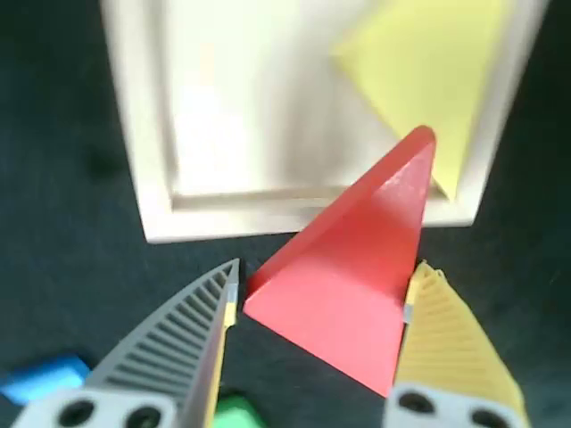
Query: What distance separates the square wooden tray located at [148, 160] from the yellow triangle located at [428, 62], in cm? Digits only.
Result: 10.6
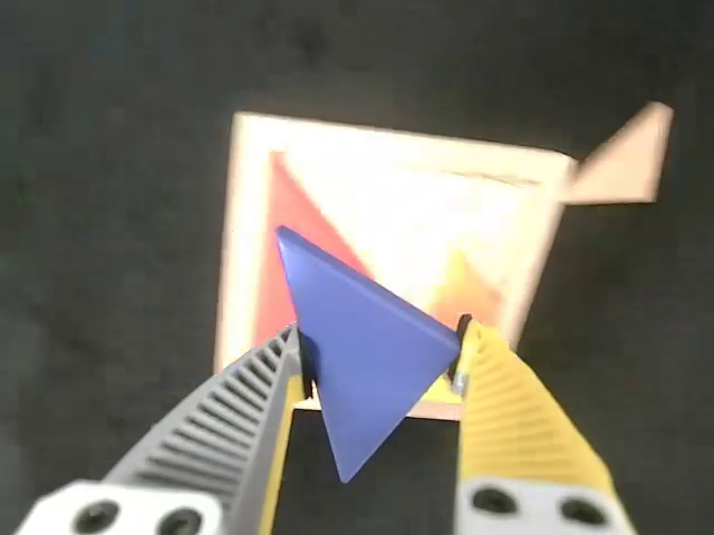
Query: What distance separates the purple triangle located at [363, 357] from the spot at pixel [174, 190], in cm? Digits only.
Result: 12.2
